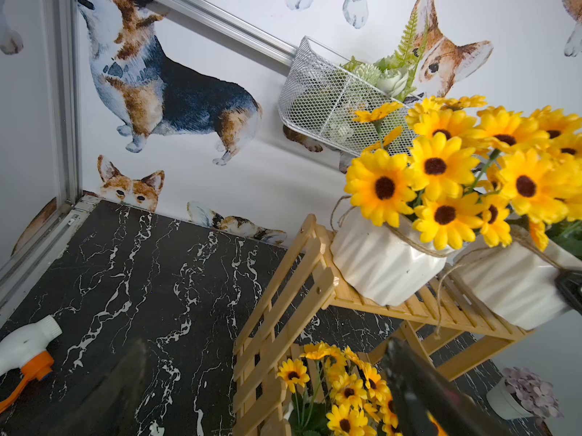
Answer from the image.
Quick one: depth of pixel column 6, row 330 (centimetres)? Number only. 29.5
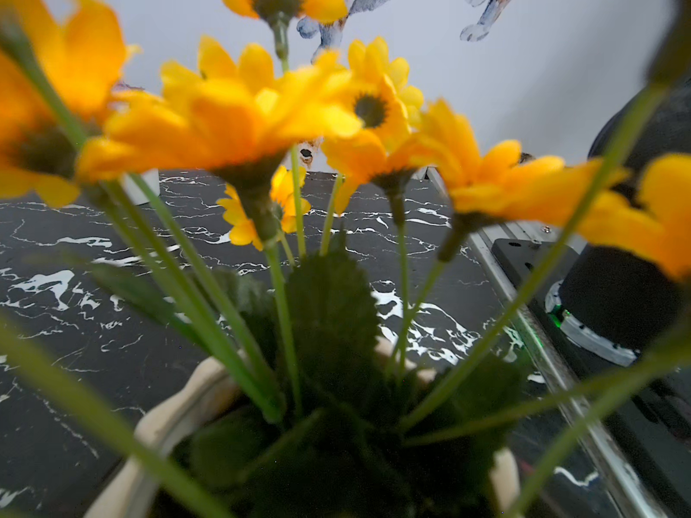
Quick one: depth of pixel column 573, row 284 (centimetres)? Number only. 20.0
